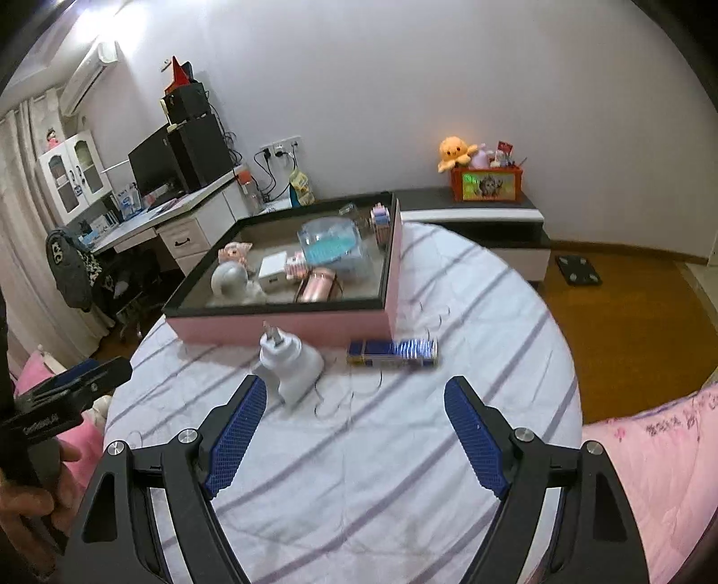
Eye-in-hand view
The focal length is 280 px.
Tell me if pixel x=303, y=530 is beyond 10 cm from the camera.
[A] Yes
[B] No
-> [A]
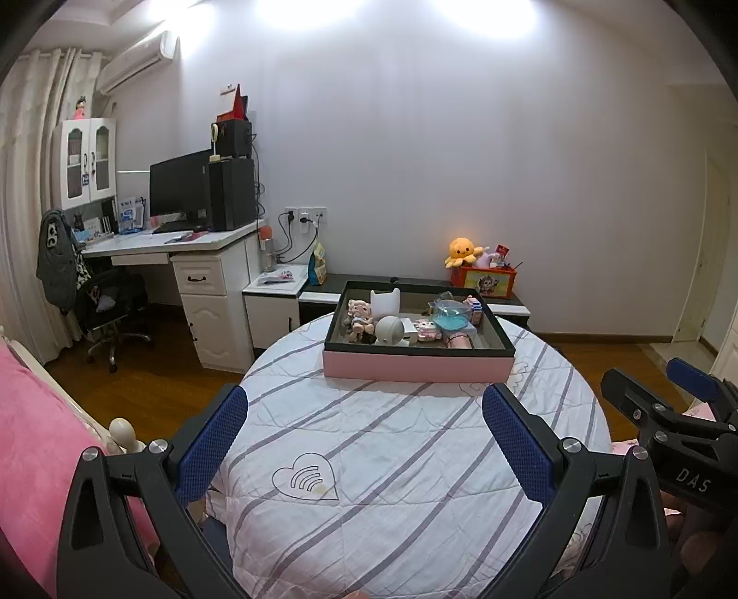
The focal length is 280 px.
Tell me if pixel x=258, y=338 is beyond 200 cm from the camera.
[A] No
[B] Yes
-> [A]
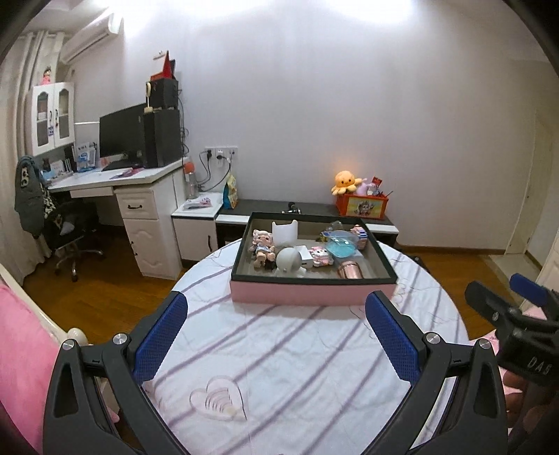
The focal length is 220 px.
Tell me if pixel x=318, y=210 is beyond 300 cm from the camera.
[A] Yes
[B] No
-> [B]
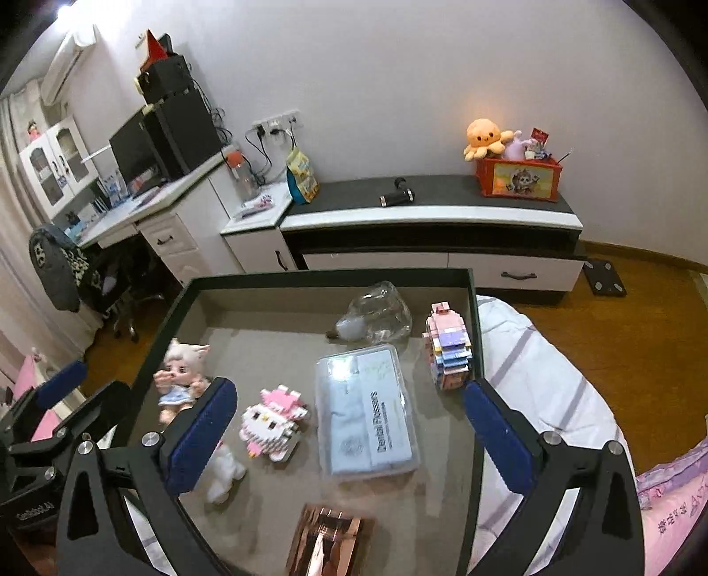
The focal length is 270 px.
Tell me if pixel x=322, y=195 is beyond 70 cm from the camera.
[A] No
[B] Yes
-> [B]
